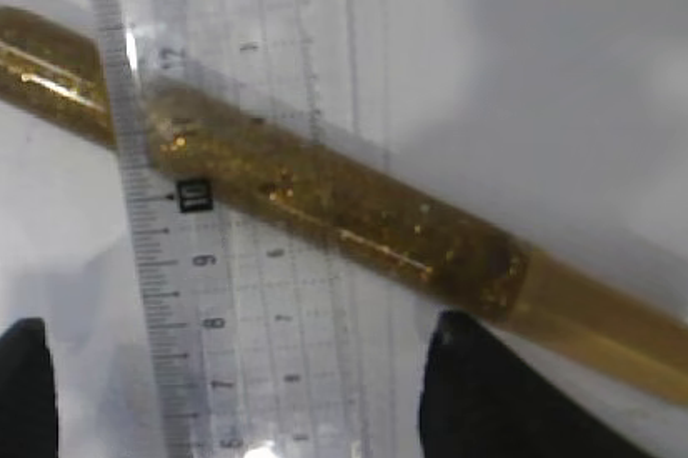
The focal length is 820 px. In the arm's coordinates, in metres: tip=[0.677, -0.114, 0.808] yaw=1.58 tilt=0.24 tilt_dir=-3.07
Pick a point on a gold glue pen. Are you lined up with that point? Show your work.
Gold glue pen: at (307, 190)
Going straight down, the gripper lands at: (235, 325)
Gap right in the image: about 0.010 m
Gap up in the image: about 0.022 m
Image right, in the arm's axes = (cos(yaw), sin(yaw)) = (cos(1.58), sin(1.58)) = (-0.009, 1.000)
Image up, in the arm's axes = (-sin(yaw), cos(yaw)) = (-1.000, -0.009)
Move = gap right * image right + gap up * image up = 0.010 * (-0.009, 1.000) + 0.022 * (-1.000, -0.009) = (-0.022, 0.010) m
Goal = tip + move = (0.677, -0.114) + (-0.022, 0.010) = (0.655, -0.104) m
Distance to move = sqrt((-0.022)^2 + 0.010^2) = 0.024 m
Lined up (within 0.02 m)? 0.024 >= 0.02, so no
